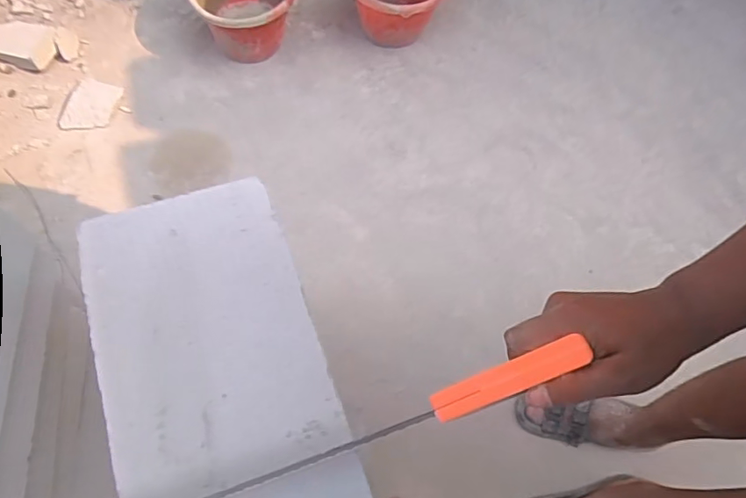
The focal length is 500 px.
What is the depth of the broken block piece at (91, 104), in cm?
116.3
